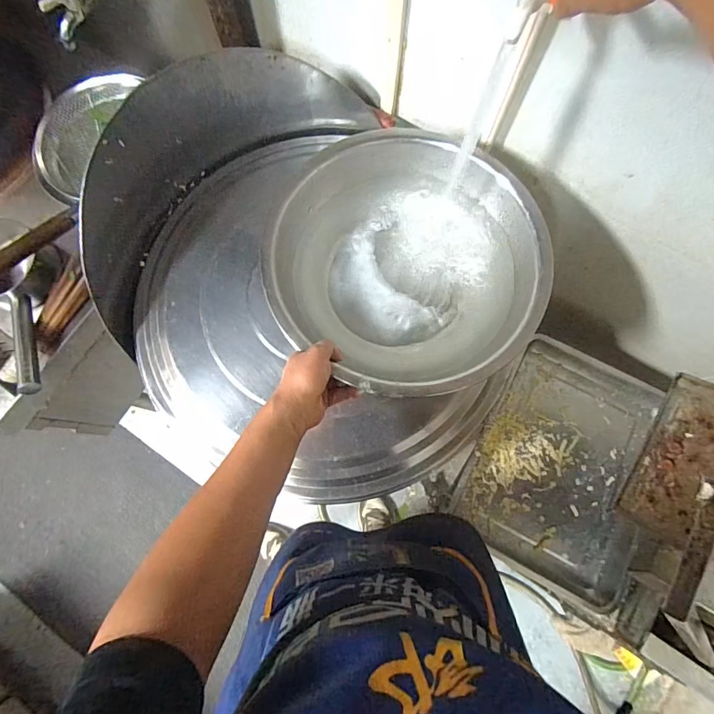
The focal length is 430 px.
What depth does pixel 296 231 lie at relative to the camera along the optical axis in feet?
2.060

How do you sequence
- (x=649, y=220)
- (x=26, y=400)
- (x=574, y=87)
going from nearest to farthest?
(x=574, y=87) → (x=649, y=220) → (x=26, y=400)

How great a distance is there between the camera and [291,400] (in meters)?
0.465

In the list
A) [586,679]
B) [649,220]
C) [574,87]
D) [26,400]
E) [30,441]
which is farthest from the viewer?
[30,441]

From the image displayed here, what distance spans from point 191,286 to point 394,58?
47.8 cm

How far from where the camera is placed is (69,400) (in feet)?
2.857

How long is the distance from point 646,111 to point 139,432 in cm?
163.1

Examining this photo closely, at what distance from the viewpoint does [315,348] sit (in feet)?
1.668

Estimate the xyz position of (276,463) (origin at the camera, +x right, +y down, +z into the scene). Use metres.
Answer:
(-0.083, 0.108, 0.443)

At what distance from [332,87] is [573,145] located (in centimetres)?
38.6

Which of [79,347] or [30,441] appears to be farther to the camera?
[30,441]

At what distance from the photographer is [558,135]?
631mm

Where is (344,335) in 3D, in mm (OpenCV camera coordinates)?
(-19, -33, 639)

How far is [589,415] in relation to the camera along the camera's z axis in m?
0.952

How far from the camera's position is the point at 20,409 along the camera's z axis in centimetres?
76.7

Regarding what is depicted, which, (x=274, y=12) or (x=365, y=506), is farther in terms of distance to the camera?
(x=365, y=506)

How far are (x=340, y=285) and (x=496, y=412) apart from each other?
0.474 m

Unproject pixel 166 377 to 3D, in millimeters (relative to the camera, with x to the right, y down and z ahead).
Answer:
(-302, 32, 676)

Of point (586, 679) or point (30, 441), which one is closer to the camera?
point (586, 679)

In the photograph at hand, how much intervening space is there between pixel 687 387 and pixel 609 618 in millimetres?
551

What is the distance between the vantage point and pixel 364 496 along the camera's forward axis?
64.8 centimetres

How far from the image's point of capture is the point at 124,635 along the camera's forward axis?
29.9 cm

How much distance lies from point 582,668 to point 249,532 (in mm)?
1514
